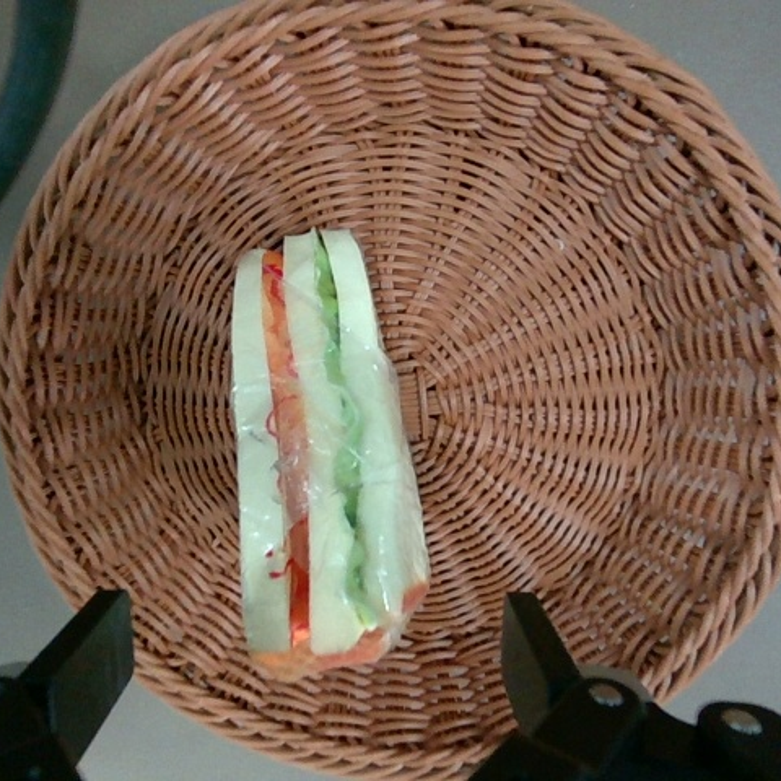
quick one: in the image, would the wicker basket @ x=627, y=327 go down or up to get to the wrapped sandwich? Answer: down
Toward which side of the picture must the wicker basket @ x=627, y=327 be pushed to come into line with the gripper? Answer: left
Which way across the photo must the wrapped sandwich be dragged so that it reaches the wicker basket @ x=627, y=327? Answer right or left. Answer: right
